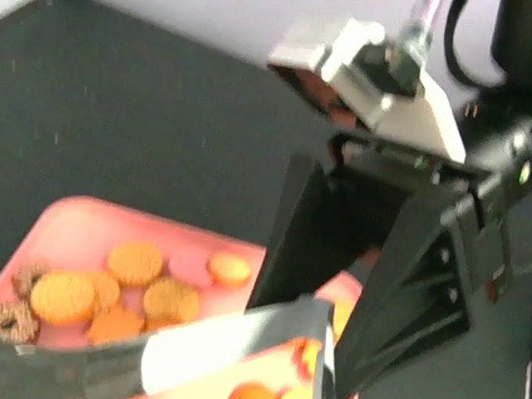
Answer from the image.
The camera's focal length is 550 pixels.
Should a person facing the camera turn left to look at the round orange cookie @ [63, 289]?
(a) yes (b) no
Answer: b
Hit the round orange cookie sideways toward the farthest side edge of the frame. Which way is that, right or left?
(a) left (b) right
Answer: b
